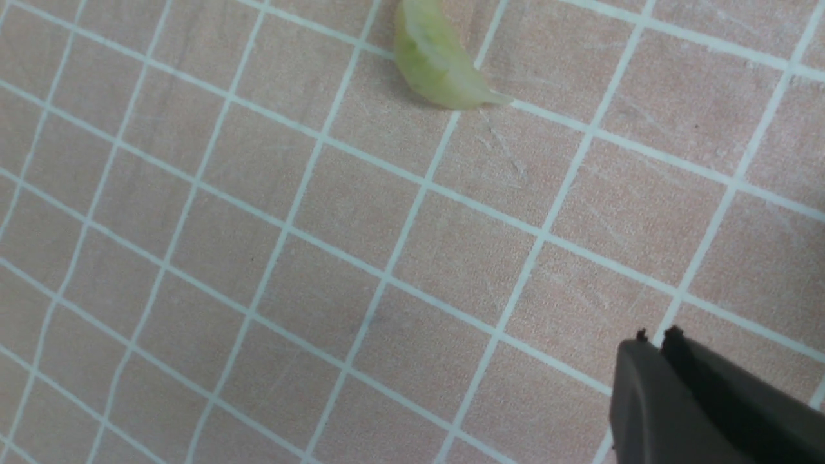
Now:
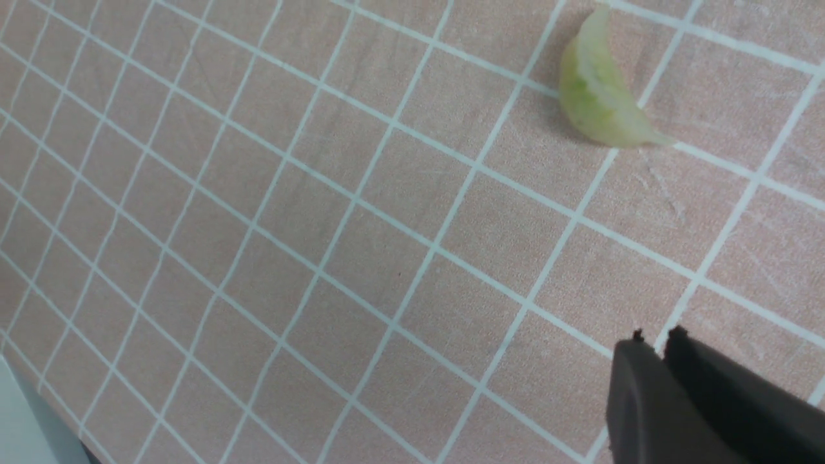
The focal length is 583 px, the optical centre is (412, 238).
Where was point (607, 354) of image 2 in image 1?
[465, 319]
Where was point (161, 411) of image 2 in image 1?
[9, 434]
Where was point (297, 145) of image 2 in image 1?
[128, 129]
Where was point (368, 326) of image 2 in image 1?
[225, 318]
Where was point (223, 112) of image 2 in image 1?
[43, 98]
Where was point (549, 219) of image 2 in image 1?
[400, 188]
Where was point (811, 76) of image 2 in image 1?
[634, 25]
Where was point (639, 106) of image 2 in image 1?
[476, 65]
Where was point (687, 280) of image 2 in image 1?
[533, 237]
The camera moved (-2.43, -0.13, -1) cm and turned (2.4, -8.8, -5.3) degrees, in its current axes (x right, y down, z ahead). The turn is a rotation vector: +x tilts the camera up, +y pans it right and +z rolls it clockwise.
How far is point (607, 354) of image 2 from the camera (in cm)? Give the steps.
Match in image 1: (465, 319)
Lens distortion: small
Without the rotation = (465, 319) rotated by (-2.4, 8.8, 5.3) degrees = (549, 355)
Parallax in x = 549 − 607 = -58 px
Pixels from centre = 549 − 412 = 137 px
Depth = (focal length × move right − pixels from centre × move ahead) / parallax = (583 × (-2.43) − 137 × (-1)) / (-58) = (-1416.69 − (-137)) / (-58) = -1279.69 / (-58) = 22.1 cm
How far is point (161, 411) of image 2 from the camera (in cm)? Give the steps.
Match in image 1: (9, 434)
Lens distortion: small
Without the rotation = (9, 434) rotated by (-2.4, 8.8, 5.3) degrees = (110, 411)
Parallax in x = 110 − 161 = -51 px
Pixels from centre = 110 − 412 = -302 px
Depth = (focal length × move right − pixels from centre × move ahead) / parallax = (583 × (-2.43) − (-302) × (-1)) / (-51) = (-1416.69 − 302) / (-51) = -1718.69 / (-51) = 33.7 cm
